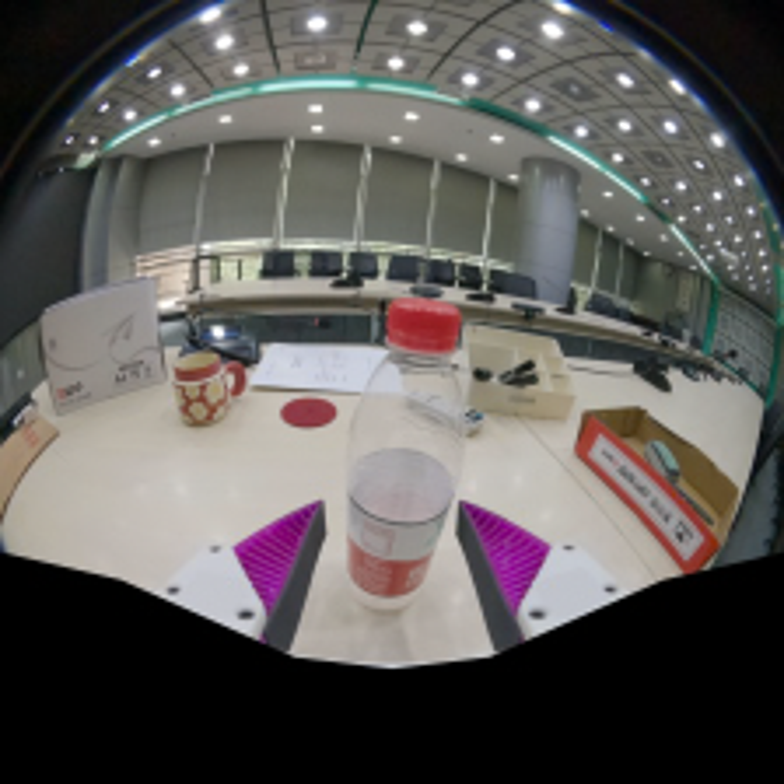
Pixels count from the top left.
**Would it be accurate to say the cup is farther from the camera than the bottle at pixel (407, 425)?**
yes

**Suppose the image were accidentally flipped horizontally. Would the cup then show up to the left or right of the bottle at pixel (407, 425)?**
right

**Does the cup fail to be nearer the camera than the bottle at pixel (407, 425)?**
yes

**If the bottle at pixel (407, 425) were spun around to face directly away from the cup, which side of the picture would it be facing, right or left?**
right

